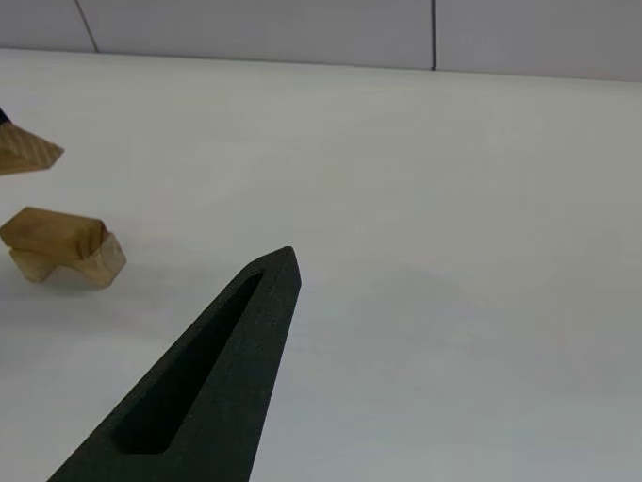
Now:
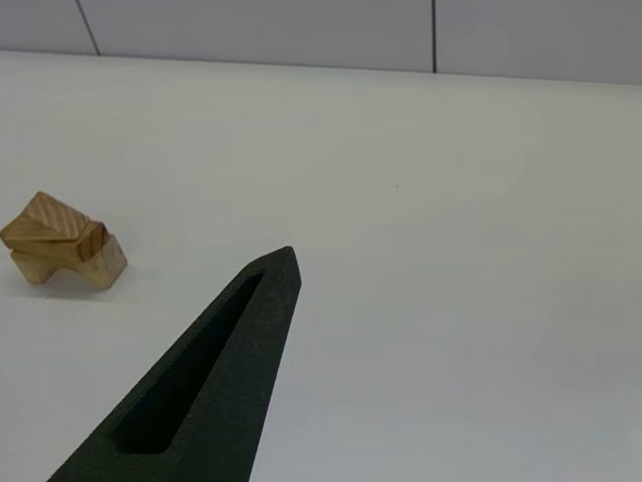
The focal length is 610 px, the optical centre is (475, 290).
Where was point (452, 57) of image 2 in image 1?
[451, 54]
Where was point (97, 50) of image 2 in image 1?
[96, 47]
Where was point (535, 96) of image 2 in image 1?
[535, 94]
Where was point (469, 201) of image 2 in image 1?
[469, 199]
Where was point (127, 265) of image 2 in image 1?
[126, 263]
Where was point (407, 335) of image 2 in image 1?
[406, 334]
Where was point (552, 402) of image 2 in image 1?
[552, 402]
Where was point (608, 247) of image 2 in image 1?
[609, 246]
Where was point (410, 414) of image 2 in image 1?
[409, 414]
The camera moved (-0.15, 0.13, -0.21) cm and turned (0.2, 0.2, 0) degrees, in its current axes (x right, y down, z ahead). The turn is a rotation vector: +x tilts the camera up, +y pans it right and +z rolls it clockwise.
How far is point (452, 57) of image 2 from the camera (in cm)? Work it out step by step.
Match in image 1: (451, 54)
Lens distortion: small
Corrected for the turn = (451, 54) rotated by (-0.2, -0.2, 0) degrees = (449, 56)
Disparity in x = 449 - 452 = -3 px, too small to triangulate
Estimated depth: about 67.1 cm
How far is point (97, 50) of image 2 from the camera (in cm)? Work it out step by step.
Match in image 1: (96, 47)
Lens distortion: small
Corrected for the turn = (96, 47) rotated by (-0.2, -0.2, 0) degrees = (94, 49)
Disparity in x = 94 - 97 = -3 px, too small to triangulate
Estimated depth: about 68.9 cm
